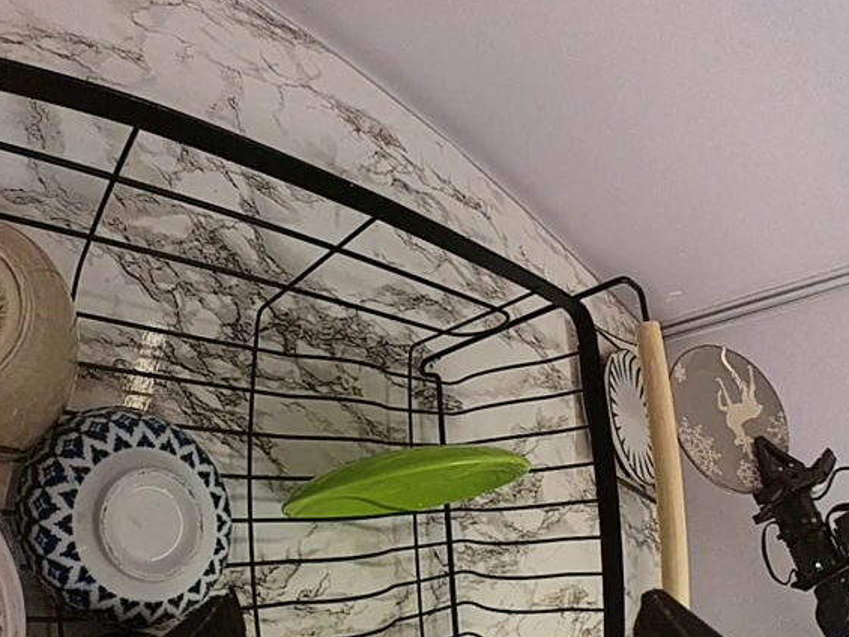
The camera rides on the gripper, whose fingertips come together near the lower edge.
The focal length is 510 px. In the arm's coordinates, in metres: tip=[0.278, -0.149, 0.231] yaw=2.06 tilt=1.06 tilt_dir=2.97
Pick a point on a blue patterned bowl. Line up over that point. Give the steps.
Blue patterned bowl: at (125, 522)
Going straight down, the gripper lands at: (183, 566)
Offset right in the picture ≈ -0.029 m
Offset up in the picture ≈ 0.018 m
Picture right, in the arm's axes = (cos(yaw), sin(yaw)) = (cos(2.06), sin(2.06)) = (-0.470, 0.883)
Picture up, in the arm's axes = (-sin(yaw), cos(yaw)) = (-0.883, -0.470)
Move = offset right · picture right + offset up · picture up = -0.029 · (-0.470, 0.883) + 0.018 · (-0.883, -0.470) = (-0.002, -0.034) m
Target = tip + move = (0.278, -0.149) + (-0.002, -0.034) = (0.276, -0.183) m
Length of the move = √((-0.002)² + (-0.034)²) = 0.034 m
Lined up before the move (within 0.02 m)? 0.034 ≥ 0.02, so no
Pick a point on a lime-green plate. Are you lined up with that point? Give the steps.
Lime-green plate: at (415, 480)
Going straight down, the gripper lands at: (183, 566)
Offset right in the picture ≈ 0.103 m
Offset up in the picture ≈ 0.046 m
Picture right, in the arm's axes = (cos(yaw), sin(yaw)) = (cos(2.06), sin(2.06)) = (-0.470, 0.883)
Picture up, in the arm's axes = (-sin(yaw), cos(yaw)) = (-0.883, -0.470)
Move = offset right · picture right + offset up · picture up = 0.103 · (-0.470, 0.883) + 0.046 · (-0.883, -0.470) = (-0.089, 0.069) m
Target = tip + move = (0.278, -0.149) + (-0.089, 0.069) = (0.189, -0.080) m
Length of the move = √((-0.089)² + 0.069²) = 0.113 m
Lined up (within 0.02 m)? 0.113 ≥ 0.02, so no
